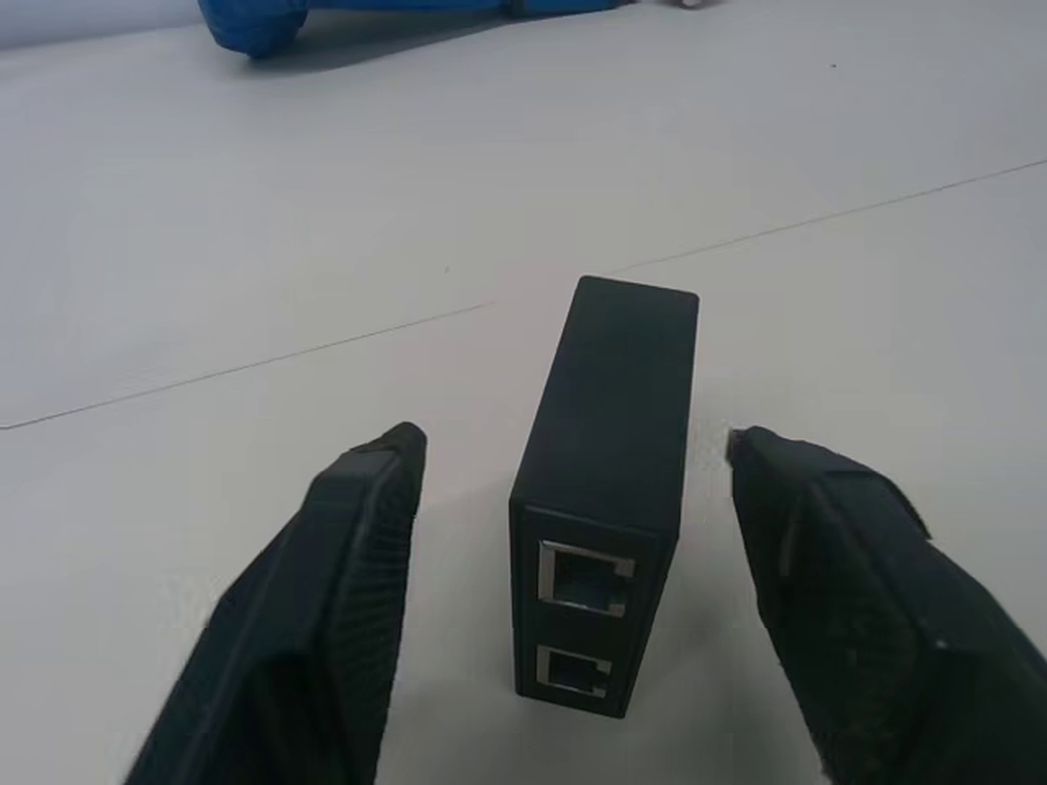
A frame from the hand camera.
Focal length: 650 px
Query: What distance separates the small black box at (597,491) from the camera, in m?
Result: approximately 0.08 metres
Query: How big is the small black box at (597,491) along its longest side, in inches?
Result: approximately 3 inches
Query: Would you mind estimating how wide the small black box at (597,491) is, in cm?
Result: approximately 2 centimetres
